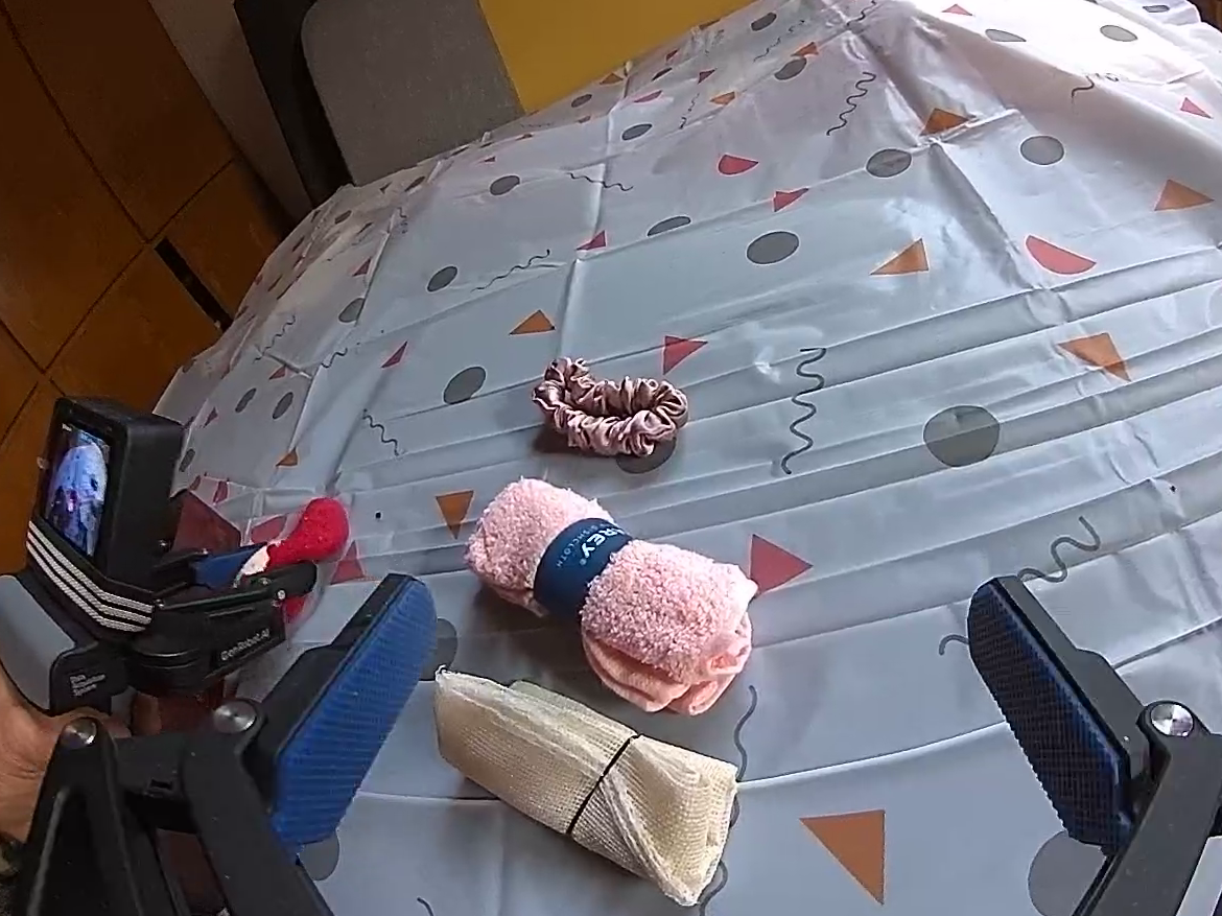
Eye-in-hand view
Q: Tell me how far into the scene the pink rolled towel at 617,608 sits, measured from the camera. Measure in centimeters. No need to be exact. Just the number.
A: 20
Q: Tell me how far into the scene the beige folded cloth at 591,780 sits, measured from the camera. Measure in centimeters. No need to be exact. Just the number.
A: 17
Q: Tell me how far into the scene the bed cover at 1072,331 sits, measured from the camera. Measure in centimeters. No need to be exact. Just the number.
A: 25
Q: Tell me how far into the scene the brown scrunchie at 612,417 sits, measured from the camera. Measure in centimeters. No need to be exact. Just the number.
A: 30
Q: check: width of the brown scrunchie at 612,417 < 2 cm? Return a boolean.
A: false
